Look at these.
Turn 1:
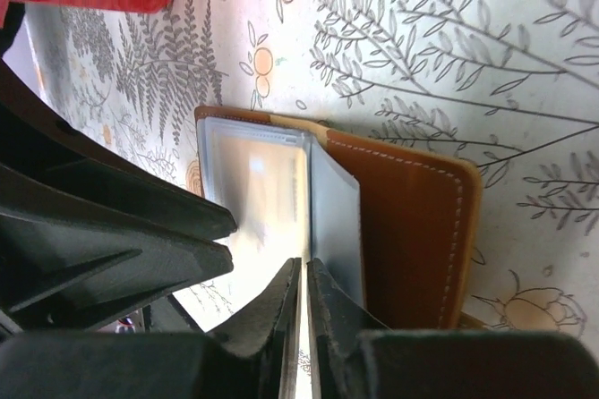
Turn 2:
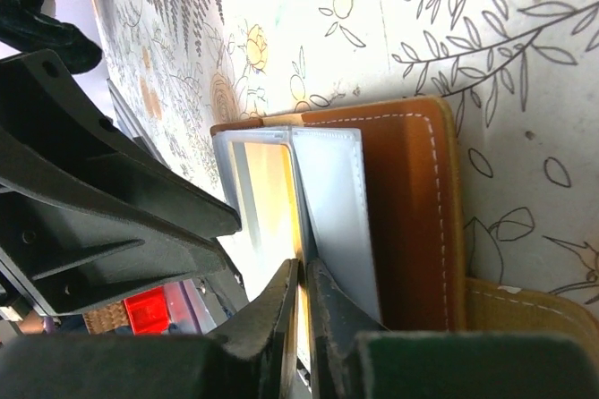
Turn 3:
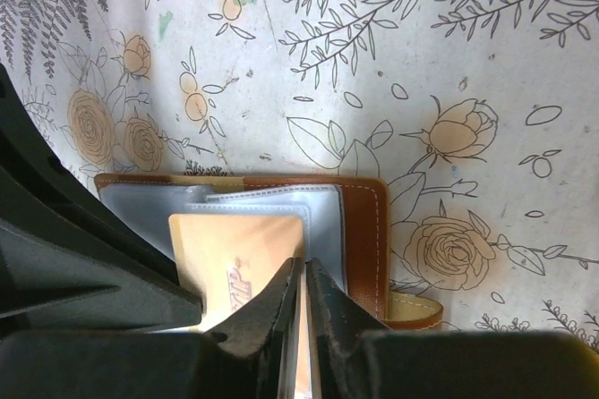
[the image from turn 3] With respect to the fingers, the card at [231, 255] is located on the left.
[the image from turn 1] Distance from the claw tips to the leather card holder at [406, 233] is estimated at 46 millimetres.
